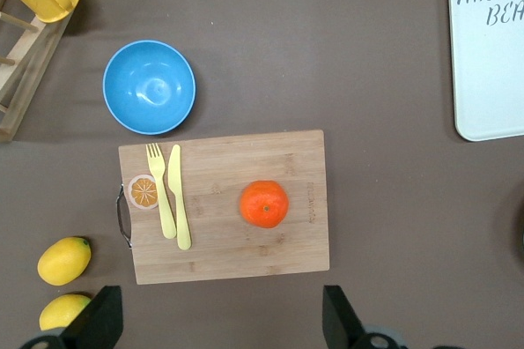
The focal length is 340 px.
the orange at 264,202 left-right offset from the fingertips (millimeters; positive means left): -38
the orange at 264,202 along-axis offset from the fingertips (millimeters): 332
